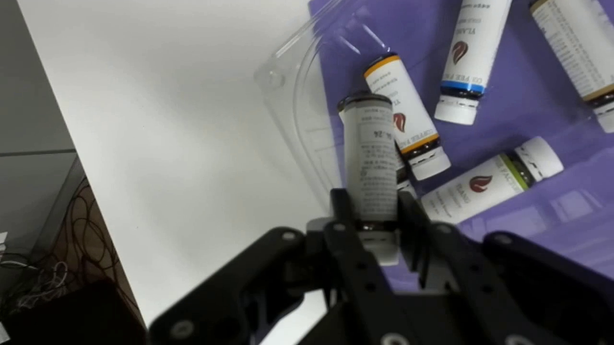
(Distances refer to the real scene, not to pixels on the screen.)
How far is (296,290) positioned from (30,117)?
1334mm

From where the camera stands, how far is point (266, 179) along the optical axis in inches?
11.44

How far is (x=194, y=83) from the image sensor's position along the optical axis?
12.34 inches

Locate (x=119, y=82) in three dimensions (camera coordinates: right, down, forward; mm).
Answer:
(-195, -95, 361)

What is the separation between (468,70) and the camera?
0.189 meters

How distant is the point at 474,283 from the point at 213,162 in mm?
261

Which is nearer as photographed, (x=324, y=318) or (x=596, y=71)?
(x=324, y=318)

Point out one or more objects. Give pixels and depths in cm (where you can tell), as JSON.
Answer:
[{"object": "orange band", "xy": [406, 103]}, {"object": "small white-labelled bottle", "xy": [370, 154], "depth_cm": 15.5}, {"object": "clear plastic container", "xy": [272, 79]}]

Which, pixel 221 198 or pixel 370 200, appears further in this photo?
pixel 221 198

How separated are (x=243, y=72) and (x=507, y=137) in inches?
7.77

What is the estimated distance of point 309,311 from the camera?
0.288 meters

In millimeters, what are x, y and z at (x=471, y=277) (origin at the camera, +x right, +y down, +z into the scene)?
(43, 27, 93)

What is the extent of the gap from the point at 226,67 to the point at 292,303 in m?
0.228

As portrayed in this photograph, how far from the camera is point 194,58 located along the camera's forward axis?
0.309 metres

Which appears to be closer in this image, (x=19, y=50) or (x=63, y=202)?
(x=19, y=50)

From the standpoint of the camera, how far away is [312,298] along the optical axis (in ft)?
0.937

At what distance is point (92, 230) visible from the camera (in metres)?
1.656

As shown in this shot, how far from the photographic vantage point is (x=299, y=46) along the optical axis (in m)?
0.260
